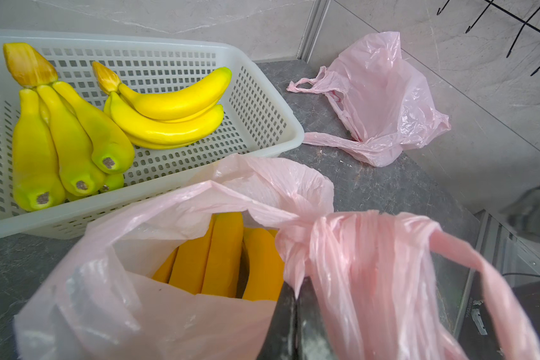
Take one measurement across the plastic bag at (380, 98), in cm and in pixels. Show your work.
True span ≈ 30.2 cm
Edges: (305, 143), (422, 74)
Apparent span = √((422 − 305)² + (143 − 74)²) = 136 px
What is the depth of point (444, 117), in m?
0.498
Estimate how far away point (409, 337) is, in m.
0.067
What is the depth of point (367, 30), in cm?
63.4
